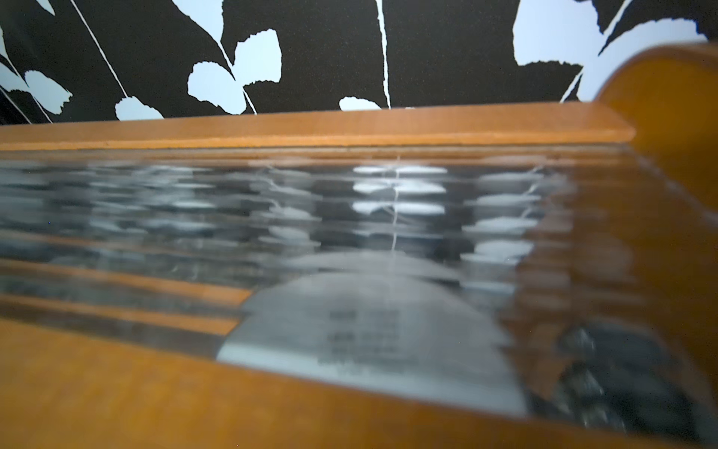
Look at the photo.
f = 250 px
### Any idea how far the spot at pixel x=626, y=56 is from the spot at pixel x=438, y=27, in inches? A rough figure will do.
7

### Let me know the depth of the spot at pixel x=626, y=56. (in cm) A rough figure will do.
23

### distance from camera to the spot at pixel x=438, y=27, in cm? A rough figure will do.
25

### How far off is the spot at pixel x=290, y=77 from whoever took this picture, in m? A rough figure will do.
0.32

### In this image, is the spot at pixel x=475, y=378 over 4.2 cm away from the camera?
yes

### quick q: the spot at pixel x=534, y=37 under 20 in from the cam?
yes

